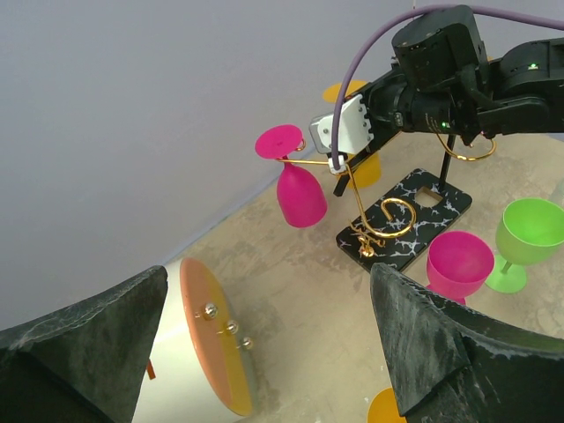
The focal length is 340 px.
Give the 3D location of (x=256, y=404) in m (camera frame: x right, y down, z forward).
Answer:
(-0.049, 0.315, 0.563)

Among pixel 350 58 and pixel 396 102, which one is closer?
pixel 396 102

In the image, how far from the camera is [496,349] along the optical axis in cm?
6.2

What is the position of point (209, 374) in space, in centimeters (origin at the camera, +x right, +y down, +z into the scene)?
(-8.7, 18.0, 38.5)

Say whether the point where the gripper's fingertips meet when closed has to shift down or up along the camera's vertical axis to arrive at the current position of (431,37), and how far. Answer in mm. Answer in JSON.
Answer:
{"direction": "up", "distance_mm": 182}

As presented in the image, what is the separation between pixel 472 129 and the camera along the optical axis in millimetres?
360

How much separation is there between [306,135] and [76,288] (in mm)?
621

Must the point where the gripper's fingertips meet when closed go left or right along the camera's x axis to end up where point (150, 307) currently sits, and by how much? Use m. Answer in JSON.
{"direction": "left", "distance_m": 0.043}

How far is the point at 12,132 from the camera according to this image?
482 millimetres

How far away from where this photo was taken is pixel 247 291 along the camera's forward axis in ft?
2.266

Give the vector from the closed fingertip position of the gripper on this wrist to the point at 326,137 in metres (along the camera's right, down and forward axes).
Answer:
(0.056, -0.116, 0.257)

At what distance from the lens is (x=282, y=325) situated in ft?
2.080

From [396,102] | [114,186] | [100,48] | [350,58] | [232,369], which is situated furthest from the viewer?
[350,58]

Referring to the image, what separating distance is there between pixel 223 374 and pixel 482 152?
72.1 cm

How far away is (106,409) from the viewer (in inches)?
3.82

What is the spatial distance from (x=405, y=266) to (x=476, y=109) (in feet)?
1.201

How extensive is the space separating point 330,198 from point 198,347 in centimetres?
48.6

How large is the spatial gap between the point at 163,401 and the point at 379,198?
56.5 cm

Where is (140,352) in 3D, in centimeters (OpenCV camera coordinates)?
(-5.2, 4.9, 12.0)

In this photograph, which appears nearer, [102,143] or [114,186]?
[102,143]

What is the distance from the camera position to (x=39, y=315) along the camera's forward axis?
0.659 m

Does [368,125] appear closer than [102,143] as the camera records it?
Yes

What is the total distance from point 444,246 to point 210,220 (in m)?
0.515

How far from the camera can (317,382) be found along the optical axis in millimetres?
565

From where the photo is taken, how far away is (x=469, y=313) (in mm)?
91

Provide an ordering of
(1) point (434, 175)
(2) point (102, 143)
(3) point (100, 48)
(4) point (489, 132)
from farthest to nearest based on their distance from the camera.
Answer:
(1) point (434, 175) > (2) point (102, 143) > (3) point (100, 48) > (4) point (489, 132)

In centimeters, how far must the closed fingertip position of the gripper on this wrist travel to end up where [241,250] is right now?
61.5
